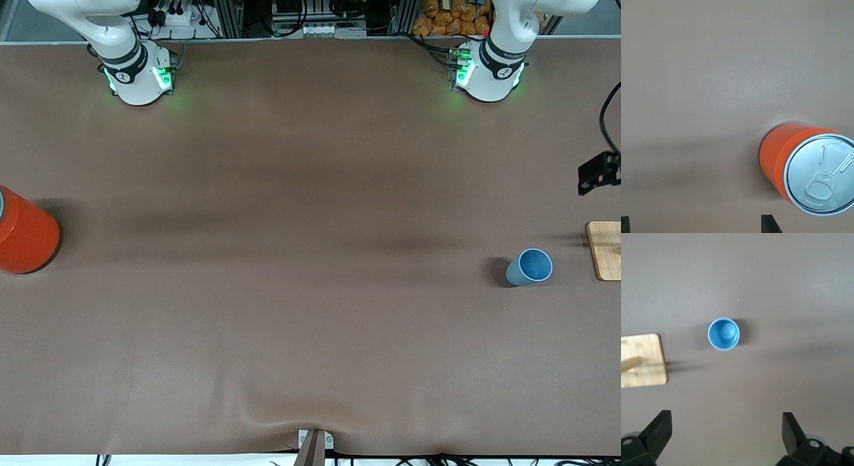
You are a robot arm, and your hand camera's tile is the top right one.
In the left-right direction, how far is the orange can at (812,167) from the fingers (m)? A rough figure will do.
0.21 right
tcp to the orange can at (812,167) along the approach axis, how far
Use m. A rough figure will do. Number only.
0.26
